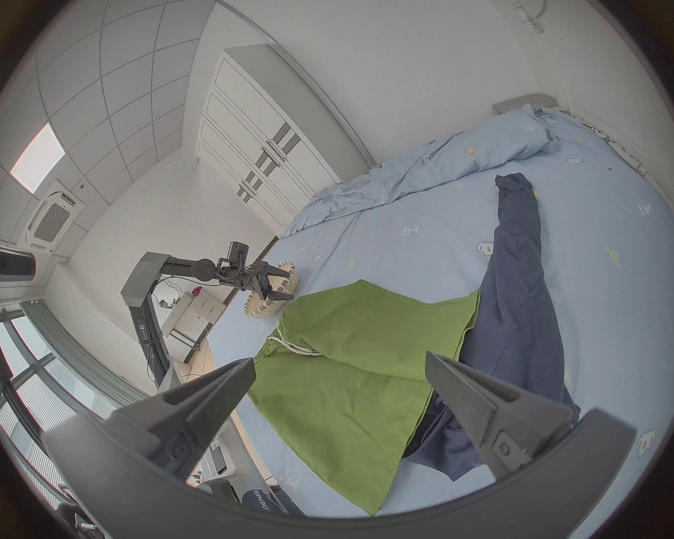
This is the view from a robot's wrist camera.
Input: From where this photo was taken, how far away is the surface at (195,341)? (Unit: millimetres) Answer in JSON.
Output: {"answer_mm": 2715}
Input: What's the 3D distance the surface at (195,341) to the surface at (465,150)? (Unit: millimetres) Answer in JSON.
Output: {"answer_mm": 4123}
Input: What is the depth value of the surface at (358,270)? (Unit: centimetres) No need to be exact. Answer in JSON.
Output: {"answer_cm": 53}
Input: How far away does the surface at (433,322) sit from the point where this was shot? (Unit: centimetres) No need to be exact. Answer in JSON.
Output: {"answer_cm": 24}
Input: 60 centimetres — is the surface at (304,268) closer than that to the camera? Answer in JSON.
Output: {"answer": false}
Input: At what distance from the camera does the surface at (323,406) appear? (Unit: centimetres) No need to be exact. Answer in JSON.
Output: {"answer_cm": 29}
